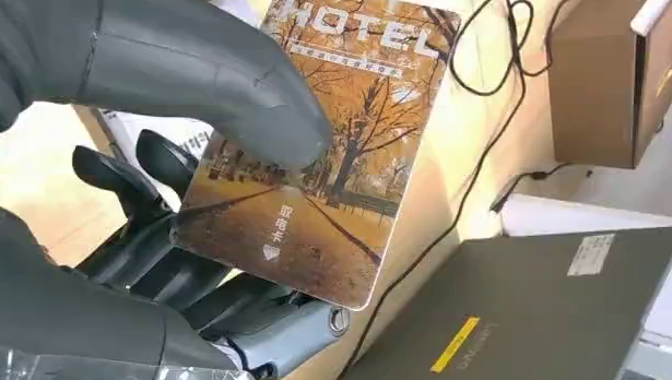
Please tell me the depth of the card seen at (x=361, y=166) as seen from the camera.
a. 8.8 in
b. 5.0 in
b.
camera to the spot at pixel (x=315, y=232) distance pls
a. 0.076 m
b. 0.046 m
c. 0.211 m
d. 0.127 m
d.
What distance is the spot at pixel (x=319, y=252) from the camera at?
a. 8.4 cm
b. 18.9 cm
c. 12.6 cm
c.
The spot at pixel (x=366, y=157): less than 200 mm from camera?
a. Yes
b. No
a.
